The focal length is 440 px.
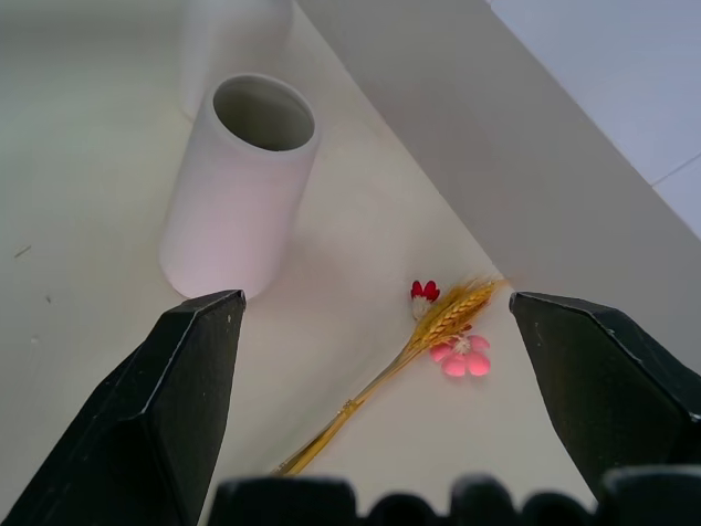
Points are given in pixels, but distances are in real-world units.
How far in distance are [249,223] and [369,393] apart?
146 millimetres

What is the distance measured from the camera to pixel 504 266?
439mm

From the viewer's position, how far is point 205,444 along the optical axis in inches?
3.00

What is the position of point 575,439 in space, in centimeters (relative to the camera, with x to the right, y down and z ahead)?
(4.1, 3.2, 8.0)

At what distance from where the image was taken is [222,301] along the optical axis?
93 millimetres

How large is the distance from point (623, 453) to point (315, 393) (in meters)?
0.236

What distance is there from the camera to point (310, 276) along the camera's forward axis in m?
0.332

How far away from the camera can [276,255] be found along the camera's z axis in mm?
271

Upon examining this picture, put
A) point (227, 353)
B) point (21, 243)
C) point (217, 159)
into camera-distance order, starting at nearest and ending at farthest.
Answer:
point (227, 353) < point (217, 159) < point (21, 243)

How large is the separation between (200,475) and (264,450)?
0.201m

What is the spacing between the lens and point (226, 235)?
0.233 m

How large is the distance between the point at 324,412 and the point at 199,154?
0.581ft

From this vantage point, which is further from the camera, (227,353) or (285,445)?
(285,445)

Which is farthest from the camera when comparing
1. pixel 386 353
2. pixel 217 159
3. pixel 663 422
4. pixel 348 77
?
pixel 348 77

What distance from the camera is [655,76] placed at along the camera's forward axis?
0.592 m

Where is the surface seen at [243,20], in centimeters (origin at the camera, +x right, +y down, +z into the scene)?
(-7.1, -16.1, 28.5)

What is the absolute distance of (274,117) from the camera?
22.9 centimetres

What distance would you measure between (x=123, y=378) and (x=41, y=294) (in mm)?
237

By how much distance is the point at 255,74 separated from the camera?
21.0 centimetres

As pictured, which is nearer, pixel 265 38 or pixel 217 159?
pixel 217 159

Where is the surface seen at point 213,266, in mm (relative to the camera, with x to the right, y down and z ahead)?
(-80, 2, 254)

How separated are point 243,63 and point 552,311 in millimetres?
292

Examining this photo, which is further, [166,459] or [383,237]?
[383,237]
